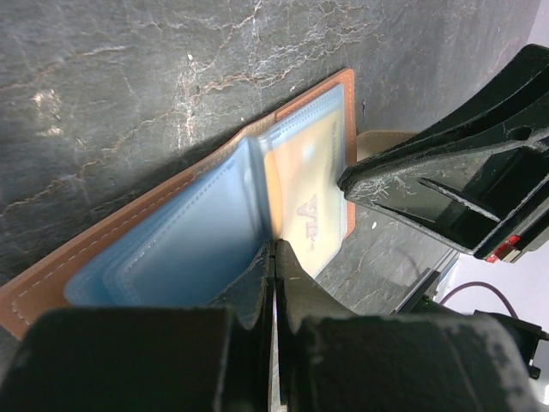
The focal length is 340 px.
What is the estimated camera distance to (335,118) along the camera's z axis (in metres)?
0.156

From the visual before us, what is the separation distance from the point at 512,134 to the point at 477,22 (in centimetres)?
21.3

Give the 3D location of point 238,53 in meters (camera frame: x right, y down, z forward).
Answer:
(-0.013, -0.051, 0.111)

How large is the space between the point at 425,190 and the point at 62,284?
15.7cm

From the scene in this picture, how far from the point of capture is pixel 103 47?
0.080 metres

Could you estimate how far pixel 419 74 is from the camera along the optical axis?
234mm

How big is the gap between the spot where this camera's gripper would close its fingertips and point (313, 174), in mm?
40

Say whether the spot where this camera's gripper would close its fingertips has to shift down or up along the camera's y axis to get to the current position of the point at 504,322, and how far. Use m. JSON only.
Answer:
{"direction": "down", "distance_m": 0.120}

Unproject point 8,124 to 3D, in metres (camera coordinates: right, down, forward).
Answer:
(-0.058, -0.017, 0.071)

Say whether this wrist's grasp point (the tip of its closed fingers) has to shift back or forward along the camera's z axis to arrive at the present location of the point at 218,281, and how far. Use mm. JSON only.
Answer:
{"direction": "back", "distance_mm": 24}

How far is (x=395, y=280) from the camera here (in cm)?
36.7

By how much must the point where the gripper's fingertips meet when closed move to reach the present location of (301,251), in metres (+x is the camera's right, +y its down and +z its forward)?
(0.013, 0.003, 0.019)

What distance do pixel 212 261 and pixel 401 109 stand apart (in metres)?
0.175

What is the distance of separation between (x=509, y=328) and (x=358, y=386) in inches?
18.48

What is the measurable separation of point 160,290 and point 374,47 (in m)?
0.157

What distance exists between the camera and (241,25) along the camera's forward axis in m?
0.108

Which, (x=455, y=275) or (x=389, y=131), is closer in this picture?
(x=389, y=131)

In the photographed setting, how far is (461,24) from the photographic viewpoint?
0.269 m

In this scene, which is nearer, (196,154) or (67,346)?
(67,346)

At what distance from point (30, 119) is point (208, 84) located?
4.9 centimetres

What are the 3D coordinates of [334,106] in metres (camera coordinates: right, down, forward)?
(0.025, -0.046, 0.154)

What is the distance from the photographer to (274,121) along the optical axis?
13.1 cm

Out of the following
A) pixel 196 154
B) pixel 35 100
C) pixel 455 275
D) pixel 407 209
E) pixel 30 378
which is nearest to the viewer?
pixel 30 378

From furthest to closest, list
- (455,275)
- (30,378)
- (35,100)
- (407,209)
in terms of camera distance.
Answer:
(455,275) > (407,209) > (35,100) > (30,378)

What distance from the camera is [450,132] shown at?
165 mm

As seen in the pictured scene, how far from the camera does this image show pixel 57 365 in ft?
0.098

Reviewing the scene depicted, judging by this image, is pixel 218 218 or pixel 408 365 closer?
pixel 408 365
